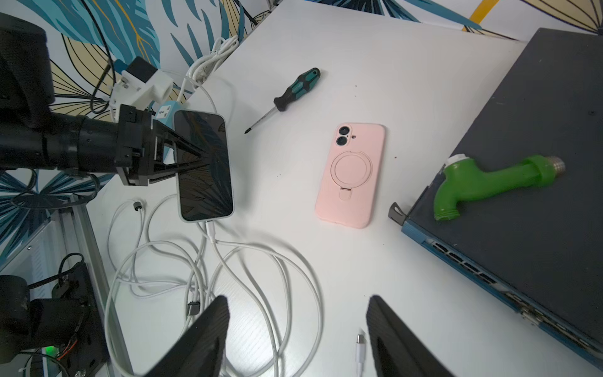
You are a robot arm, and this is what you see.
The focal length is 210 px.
Operator: The pink-cased phone at <350, 175> is how far from the camera, in cm? Number only.
Robot: 30.5
Operator: Could you estimate how far the grey box at <537, 113> is from the camera, in cm? Number only.
Robot: 22.4
Operator: Distance from camera to point <231, 75>: does it exceed 21 centimeters?
Robot: yes
Operator: Between the pink-cased phone at <350, 175> and the dark-screened phone at <203, 167>, how far is it, in cm? Number only.
Robot: 21.7
Operator: Give the depth of the dark-screened phone at <203, 167> relative to the camera. Measure in cm. Number only.
Robot: 31.4
Operator: The grey box at <537, 113> from point <289, 357>, distance, in cm? Number only.
Robot: 37.1
